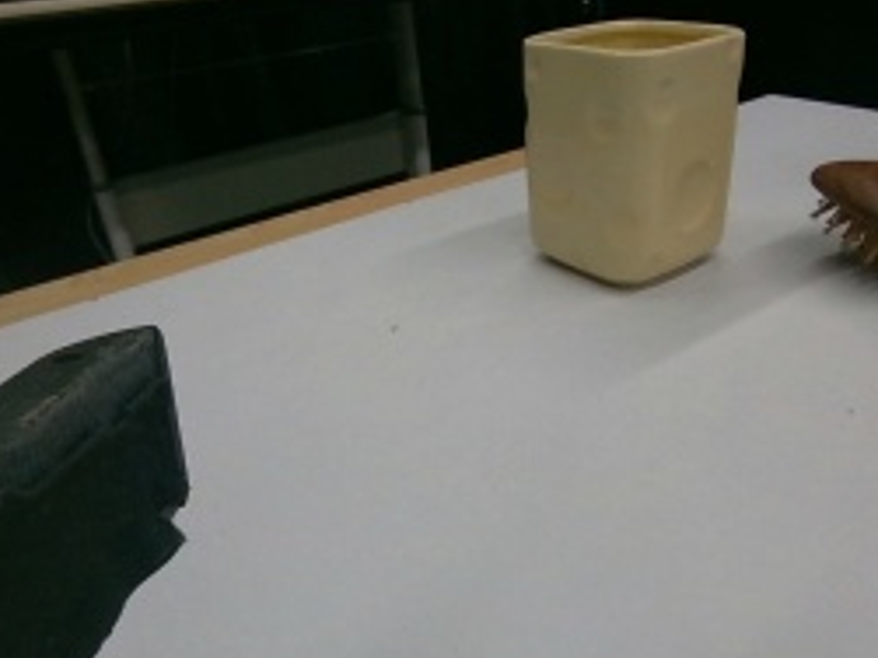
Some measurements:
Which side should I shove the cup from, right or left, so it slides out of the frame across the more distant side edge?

right

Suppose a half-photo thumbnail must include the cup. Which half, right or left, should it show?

right

